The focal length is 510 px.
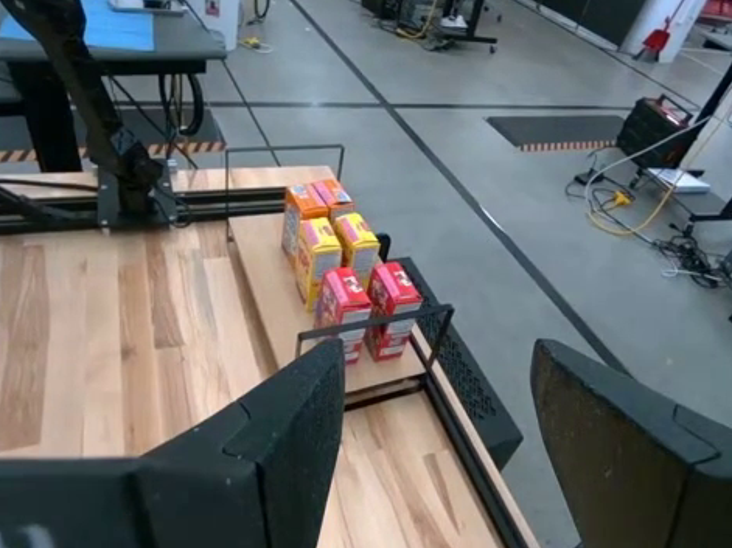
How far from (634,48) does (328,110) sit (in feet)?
14.470

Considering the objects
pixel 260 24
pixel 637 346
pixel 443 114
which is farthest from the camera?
pixel 260 24

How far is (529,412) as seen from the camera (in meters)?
1.793

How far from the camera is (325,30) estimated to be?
15.574 ft

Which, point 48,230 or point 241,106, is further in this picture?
point 241,106

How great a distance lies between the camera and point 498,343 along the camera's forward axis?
2.036m

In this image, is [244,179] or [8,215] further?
[244,179]

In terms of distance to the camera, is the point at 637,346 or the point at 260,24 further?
the point at 260,24

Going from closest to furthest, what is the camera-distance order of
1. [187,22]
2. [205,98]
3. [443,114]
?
[187,22], [205,98], [443,114]

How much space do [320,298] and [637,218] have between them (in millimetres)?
2908

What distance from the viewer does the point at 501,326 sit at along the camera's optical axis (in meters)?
2.111

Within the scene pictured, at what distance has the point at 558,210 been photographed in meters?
2.922

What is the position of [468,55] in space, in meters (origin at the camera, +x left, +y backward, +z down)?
(-1.023, -4.942, -2.177)

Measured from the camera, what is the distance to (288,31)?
4.537 meters

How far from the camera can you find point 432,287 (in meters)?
2.233

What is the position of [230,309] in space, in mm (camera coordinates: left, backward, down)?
(213, -809, 57)

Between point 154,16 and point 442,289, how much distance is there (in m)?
1.471

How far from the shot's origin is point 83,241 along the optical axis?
868mm

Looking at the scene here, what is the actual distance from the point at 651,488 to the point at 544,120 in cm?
433.9

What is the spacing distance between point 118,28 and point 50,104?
0.823ft

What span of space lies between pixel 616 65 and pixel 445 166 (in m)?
3.760

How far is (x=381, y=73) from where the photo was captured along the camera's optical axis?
4119 millimetres

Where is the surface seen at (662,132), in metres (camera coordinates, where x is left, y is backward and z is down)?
(-1.989, -3.250, -0.949)
